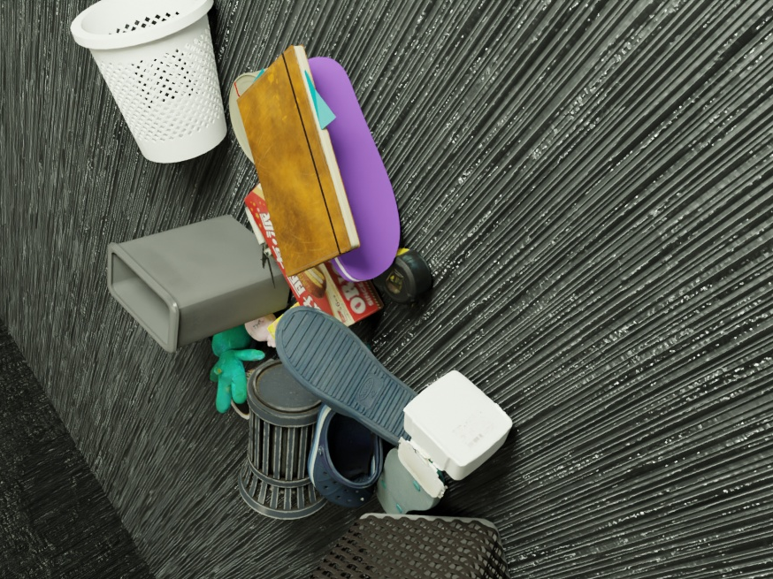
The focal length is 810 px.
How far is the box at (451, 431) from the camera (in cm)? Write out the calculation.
Edge pixels: (420, 392), (487, 460)
Real size ≈ 12.1 cm
Size in the image = √((487 - 420)² + (460 - 392)²) = 95 px
Depth = focal length · real size / size in the image = 810 · 12.1 / 95 = 103.2 cm
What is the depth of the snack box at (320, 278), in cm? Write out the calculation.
Edge pixels: (244, 197), (378, 311)
Real size ≈ 24.6 cm
Size in the image = √((378 - 244)² + (311 - 197)²) = 176 px
Depth = focal length · real size / size in the image = 810 · 24.6 / 176 = 113.2 cm
